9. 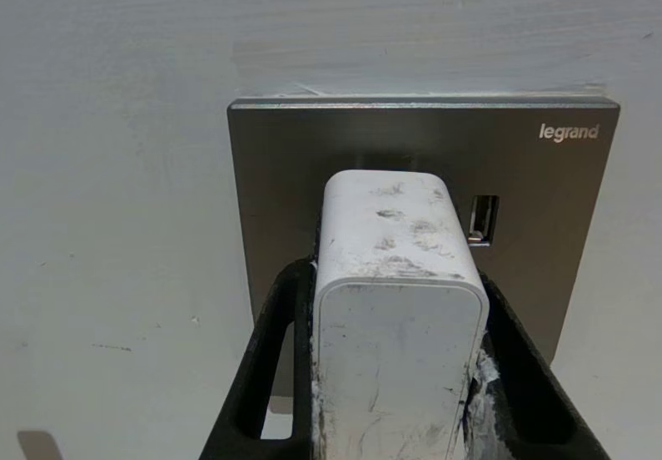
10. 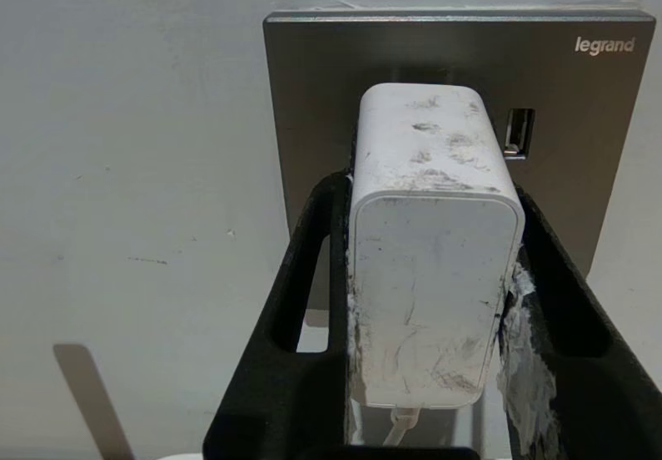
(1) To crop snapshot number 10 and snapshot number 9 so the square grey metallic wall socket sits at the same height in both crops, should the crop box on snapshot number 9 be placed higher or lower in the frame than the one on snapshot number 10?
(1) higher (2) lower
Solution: (2) lower
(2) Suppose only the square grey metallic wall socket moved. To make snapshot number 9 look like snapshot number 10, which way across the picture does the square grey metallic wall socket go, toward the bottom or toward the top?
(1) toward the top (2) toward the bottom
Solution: (1) toward the top
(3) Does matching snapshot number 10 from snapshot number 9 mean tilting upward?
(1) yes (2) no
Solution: (2) no
